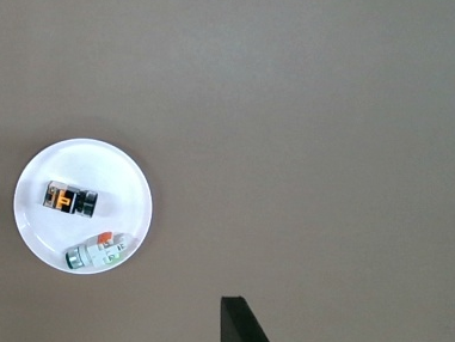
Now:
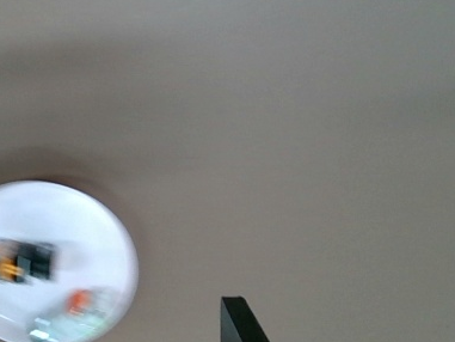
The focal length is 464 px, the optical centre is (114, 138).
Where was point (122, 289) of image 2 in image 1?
[138, 237]
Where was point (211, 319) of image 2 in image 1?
[201, 276]
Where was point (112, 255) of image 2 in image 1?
[136, 209]
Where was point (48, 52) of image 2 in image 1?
[119, 52]
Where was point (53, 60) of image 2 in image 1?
[121, 59]
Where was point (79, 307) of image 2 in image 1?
[105, 244]
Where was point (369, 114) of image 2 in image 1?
[335, 135]
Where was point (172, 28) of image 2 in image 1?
[206, 51]
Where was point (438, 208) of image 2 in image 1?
[379, 215]
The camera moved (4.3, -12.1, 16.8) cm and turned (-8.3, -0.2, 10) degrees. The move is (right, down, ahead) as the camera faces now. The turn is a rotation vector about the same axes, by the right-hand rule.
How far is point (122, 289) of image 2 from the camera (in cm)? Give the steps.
In image 1: (138, 237)
Lens distortion: small
With the camera's turn undone = (138, 237) rotated by (8.3, 0.2, -10) degrees = (150, 163)
Disparity in y = 163 - 289 = -126 px
Pixels from centre = 163 - 138 = 25 px
Depth = (focal length * move down - pixels from centre * move ahead) / disparity = (464 * (-12.1) - 25 * 16.8) / (-126) = (-5614.4 - 420) / (-126) = -6034.4 / (-126) = 47.9 cm
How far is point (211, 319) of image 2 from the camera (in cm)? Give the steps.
In image 1: (201, 276)
Lens distortion: small
With the camera's turn undone = (201, 276) rotated by (8.3, 0.2, -10) degrees = (216, 189)
Disparity in y = 189 - 319 = -130 px
Pixels from centre = 189 - 138 = 51 px
Depth = (focal length * move down - pixels from centre * move ahead) / disparity = (464 * (-12.1) - 51 * 16.8) / (-130) = (-5614.4 - 856.8) / (-130) = -6471.2 / (-130) = 49.8 cm
